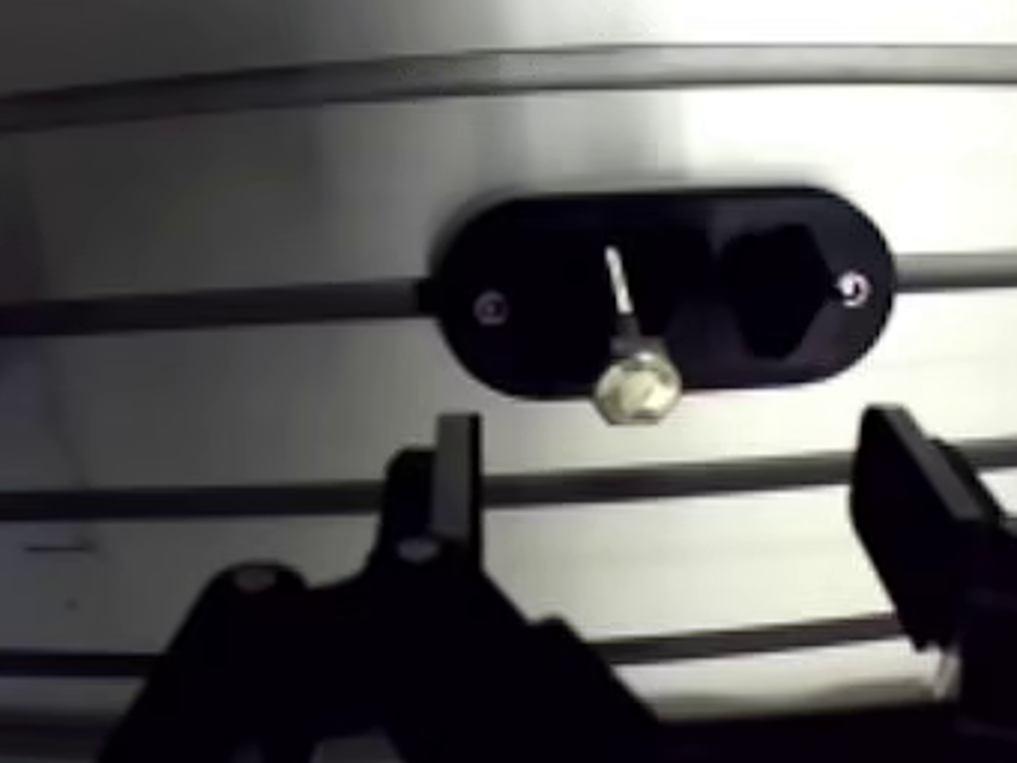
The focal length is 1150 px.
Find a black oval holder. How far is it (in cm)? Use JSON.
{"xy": [761, 270], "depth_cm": 23.5}
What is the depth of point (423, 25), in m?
0.240
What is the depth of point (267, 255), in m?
0.257
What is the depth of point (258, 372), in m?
0.267
